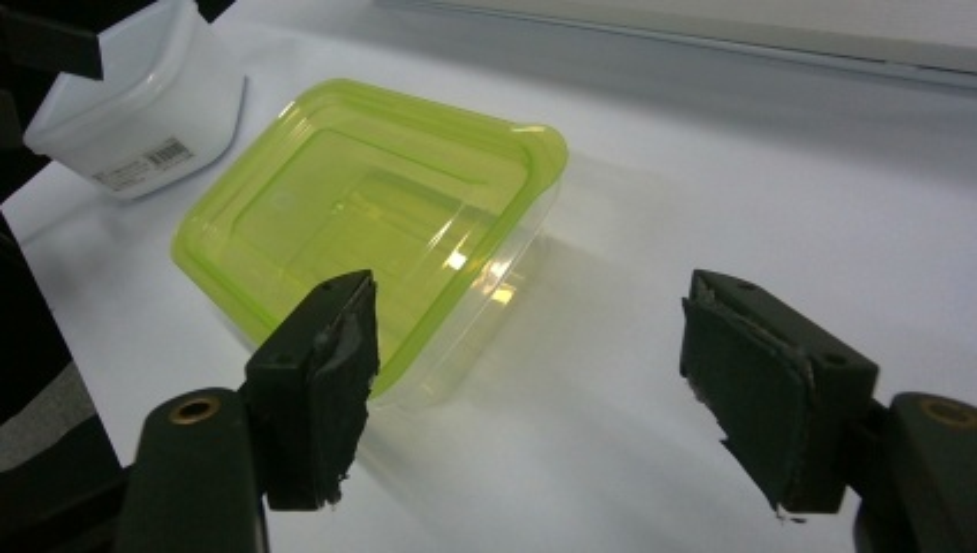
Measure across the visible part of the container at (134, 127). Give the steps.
Actual size ≈ 12.6 cm
Opposite edges: (79, 174), (215, 39)
Size in pixels = √((215 - 79)² + (174 - 39)²) = 192 px
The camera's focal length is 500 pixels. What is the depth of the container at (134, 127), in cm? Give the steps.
Depth = focal length · actual size / size in pixels = 500 · 12.6 / 192 = 32.8 cm
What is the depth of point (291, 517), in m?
0.186
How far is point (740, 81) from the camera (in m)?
0.212
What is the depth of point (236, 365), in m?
0.236
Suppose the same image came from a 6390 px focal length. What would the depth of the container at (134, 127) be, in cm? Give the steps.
Depth = focal length · actual size / size in pixels = 6390 · 12.6 / 192 = 419.3 cm
